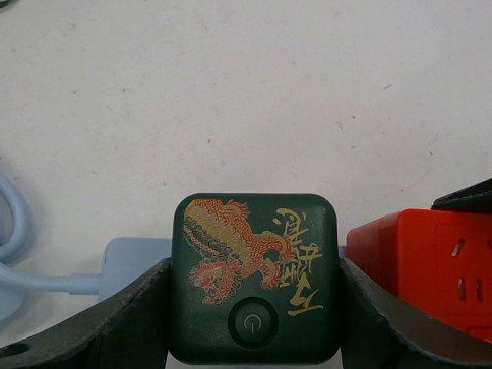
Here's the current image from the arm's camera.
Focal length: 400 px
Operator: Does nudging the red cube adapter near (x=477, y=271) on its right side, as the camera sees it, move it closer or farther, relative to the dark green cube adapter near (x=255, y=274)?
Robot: Closer.
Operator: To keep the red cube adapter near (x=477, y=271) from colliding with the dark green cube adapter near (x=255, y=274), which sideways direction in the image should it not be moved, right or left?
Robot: Left.
